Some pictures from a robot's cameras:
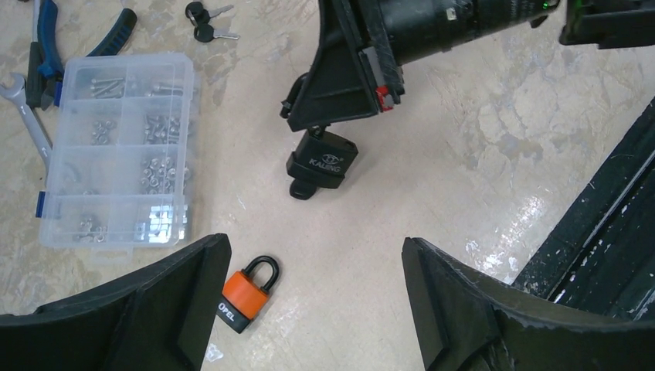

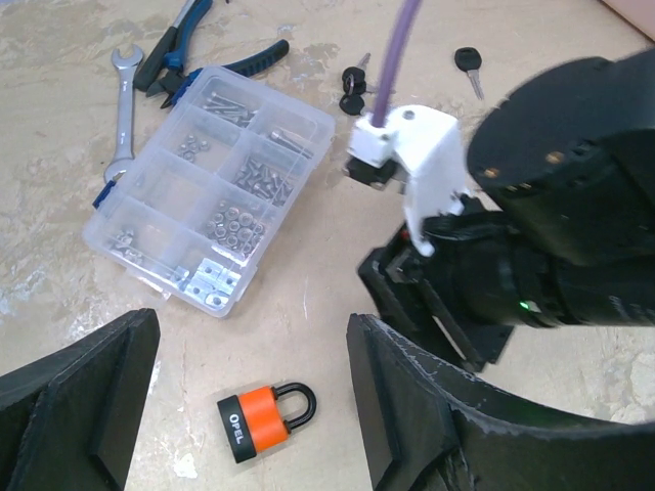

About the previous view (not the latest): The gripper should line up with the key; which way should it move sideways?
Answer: left
